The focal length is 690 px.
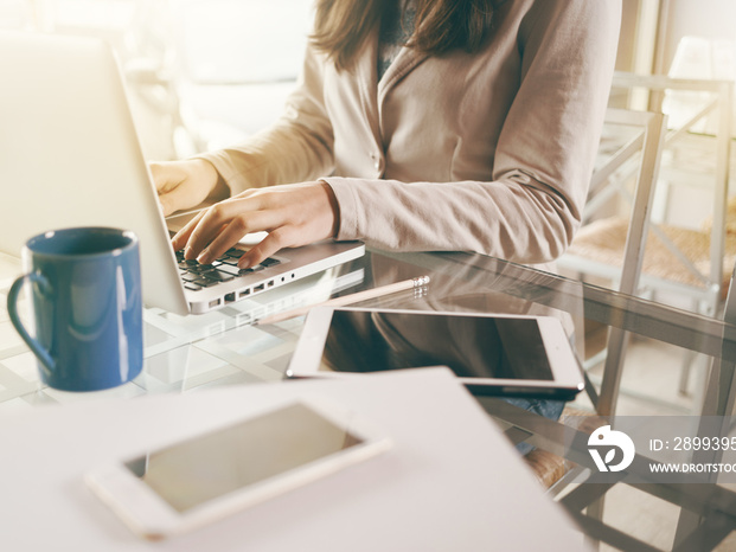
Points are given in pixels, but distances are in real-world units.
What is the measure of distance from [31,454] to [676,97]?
254 cm

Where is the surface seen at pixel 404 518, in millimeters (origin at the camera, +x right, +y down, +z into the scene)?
(15, 100, 287)

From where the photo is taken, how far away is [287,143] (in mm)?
1052

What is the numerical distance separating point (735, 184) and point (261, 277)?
5.78 ft

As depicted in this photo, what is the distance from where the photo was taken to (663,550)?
36cm

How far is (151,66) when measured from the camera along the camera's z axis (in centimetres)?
206

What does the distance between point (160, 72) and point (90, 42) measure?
1736 mm

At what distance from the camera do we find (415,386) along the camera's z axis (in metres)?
0.39

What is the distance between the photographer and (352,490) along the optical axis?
0.99 feet

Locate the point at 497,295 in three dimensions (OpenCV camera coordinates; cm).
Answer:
(12, 2, 66)

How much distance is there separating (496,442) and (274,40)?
213 centimetres

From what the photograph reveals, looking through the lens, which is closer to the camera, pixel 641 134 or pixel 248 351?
pixel 248 351

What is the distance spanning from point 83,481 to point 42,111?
318mm

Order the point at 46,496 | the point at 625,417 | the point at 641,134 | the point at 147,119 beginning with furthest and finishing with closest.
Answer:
the point at 147,119 → the point at 641,134 → the point at 625,417 → the point at 46,496

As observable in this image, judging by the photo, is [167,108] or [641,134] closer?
[641,134]

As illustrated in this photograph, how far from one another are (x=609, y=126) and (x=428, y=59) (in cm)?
158

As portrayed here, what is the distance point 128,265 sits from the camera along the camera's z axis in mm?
447

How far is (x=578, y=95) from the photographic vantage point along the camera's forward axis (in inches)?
31.5

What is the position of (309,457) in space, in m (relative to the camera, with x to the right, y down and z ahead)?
(-0.03, 0.08, 0.32)

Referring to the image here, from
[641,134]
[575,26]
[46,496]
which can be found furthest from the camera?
[641,134]

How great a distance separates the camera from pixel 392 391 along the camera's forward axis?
38 centimetres

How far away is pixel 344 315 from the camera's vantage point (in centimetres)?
57

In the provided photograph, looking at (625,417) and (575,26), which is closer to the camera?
(625,417)
